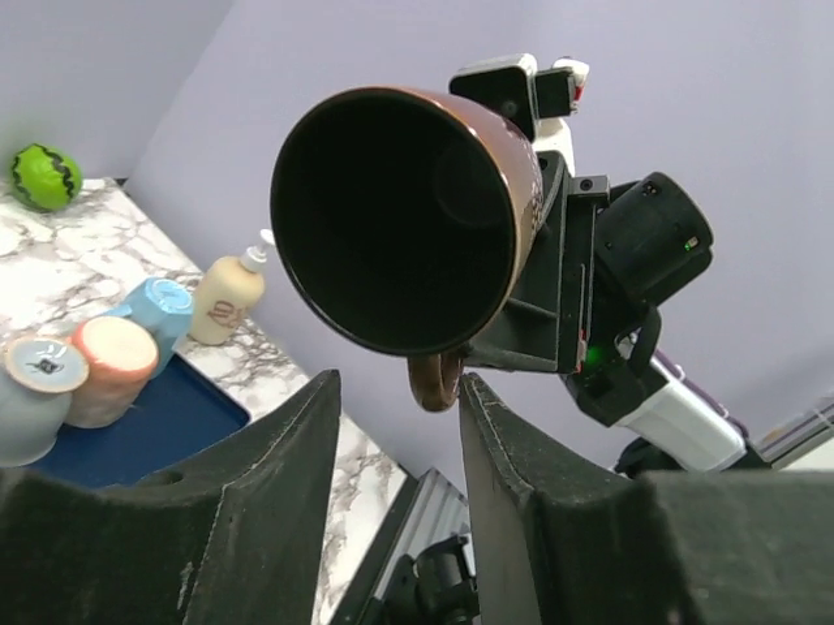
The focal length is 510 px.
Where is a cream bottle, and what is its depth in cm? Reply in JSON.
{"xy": [232, 285], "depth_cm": 68.5}
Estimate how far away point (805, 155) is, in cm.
64.0
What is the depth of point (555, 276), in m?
0.227
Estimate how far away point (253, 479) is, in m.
0.074
